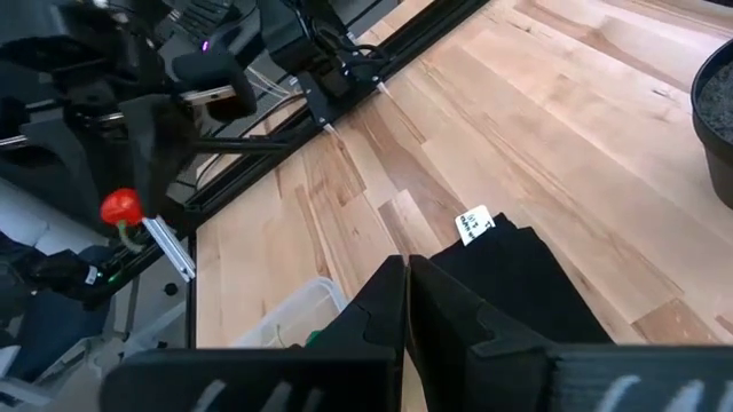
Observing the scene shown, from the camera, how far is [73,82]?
23.0cm

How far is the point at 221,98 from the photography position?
0.914 feet

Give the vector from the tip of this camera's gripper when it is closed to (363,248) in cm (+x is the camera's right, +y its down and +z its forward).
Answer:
(-2.3, 3.1, 33.6)

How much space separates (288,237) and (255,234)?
7.3 cm

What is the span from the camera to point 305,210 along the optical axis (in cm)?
54.2

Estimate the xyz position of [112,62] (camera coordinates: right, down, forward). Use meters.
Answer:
(-0.166, -0.092, 0.232)

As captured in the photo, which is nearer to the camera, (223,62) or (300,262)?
(223,62)

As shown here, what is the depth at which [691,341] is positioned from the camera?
0.25 m

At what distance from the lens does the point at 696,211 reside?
0.29 m

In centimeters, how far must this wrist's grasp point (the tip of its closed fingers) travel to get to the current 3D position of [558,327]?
23.8

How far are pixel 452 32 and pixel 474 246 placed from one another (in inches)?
15.23

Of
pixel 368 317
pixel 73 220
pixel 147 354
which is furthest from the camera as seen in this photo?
pixel 73 220

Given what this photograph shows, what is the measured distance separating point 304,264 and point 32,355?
1560mm

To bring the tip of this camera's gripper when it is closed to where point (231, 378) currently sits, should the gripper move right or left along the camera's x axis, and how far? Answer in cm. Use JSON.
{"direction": "left", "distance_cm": 2.4}

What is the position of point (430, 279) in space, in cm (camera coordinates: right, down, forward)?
(1.3, 1.7, 8.6)

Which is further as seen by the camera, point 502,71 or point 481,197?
point 502,71

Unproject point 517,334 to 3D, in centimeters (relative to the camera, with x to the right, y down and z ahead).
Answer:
(2.4, 2.1, 6.1)

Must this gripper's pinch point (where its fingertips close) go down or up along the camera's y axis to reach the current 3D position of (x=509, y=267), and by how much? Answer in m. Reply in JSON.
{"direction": "down", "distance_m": 0.035}

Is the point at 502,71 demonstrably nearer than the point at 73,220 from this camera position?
Yes

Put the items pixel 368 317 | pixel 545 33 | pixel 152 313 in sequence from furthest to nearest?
pixel 152 313 → pixel 545 33 → pixel 368 317

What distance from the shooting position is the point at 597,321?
0.925 feet

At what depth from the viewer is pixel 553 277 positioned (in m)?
0.31

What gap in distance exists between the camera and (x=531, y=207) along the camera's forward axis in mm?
363

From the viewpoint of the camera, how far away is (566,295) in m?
0.30

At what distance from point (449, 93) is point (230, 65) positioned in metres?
0.33

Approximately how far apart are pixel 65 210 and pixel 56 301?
115.6 cm

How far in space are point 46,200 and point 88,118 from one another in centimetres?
284.1
